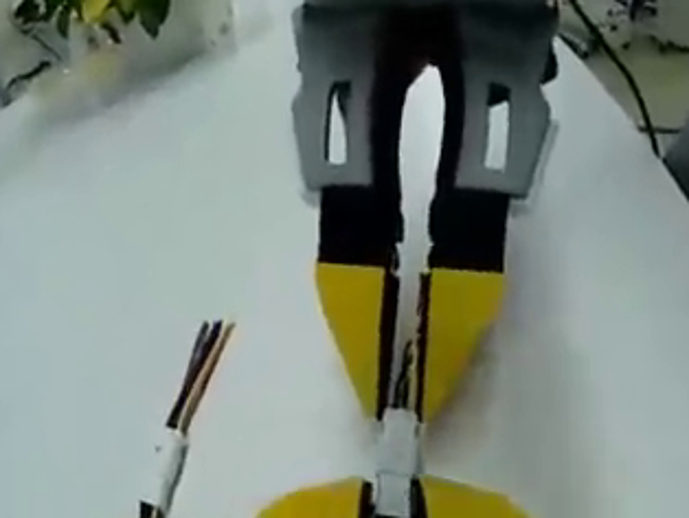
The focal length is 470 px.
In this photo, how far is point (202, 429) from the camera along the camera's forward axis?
0.178 meters

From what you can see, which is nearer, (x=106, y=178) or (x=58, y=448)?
(x=58, y=448)

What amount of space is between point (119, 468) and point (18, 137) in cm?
69.4

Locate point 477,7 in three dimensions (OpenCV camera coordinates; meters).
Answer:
(0.039, -0.079, 0.125)

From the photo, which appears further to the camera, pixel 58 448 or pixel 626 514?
pixel 58 448

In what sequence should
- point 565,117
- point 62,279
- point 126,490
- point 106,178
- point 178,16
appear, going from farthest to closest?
point 178,16 > point 106,178 > point 565,117 > point 62,279 > point 126,490

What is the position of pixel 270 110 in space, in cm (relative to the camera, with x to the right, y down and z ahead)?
(-7.0, -13.6, 41.2)

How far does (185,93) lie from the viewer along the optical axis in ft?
1.699

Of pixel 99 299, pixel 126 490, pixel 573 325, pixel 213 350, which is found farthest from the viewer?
pixel 99 299

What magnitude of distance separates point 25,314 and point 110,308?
3.23 inches

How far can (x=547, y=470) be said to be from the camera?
13.9cm

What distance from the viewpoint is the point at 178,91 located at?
533 millimetres

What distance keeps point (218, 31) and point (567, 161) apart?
54.9 cm

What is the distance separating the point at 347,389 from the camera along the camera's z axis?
0.181m

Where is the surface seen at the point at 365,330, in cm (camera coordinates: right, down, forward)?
(0.6, 2.1, 13.4)

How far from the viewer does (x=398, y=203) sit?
14.0 cm

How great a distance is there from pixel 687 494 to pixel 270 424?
0.162m

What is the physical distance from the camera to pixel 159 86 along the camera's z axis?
57.5 centimetres

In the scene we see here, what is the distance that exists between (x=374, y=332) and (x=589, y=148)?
0.792 feet

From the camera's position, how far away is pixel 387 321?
0.138 meters

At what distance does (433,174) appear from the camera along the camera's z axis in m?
0.287

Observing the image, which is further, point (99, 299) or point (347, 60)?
point (99, 299)

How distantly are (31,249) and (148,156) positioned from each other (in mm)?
136
